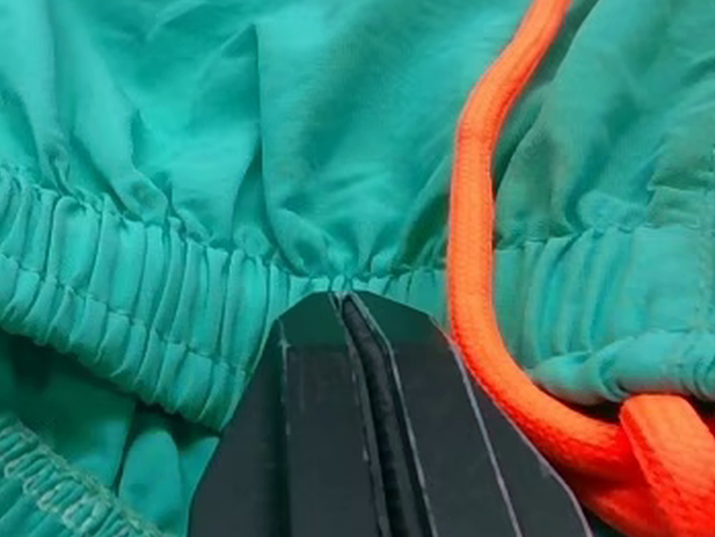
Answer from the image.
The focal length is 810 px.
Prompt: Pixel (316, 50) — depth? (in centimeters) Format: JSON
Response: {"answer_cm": 11.7}

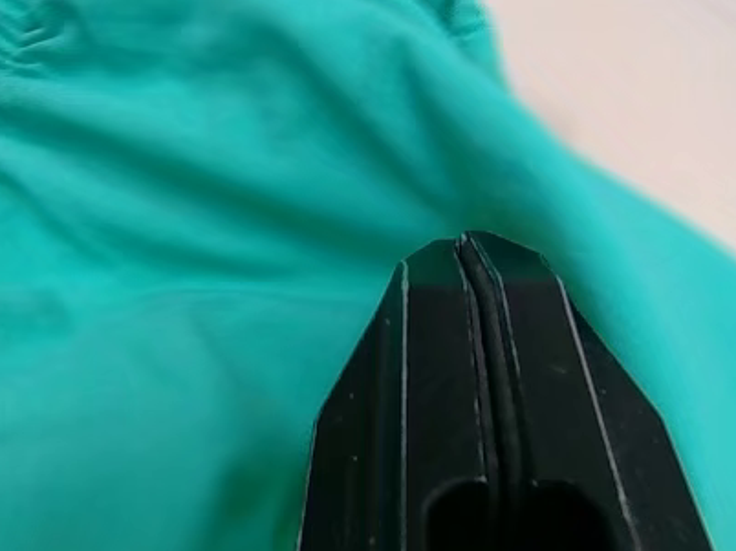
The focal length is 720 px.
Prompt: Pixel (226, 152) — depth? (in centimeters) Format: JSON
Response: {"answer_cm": 11.4}

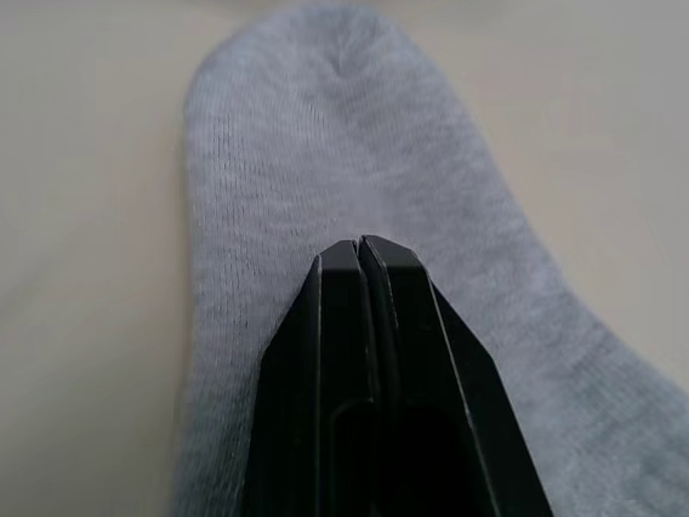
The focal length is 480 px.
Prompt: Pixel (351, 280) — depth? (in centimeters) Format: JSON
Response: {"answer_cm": 7.1}

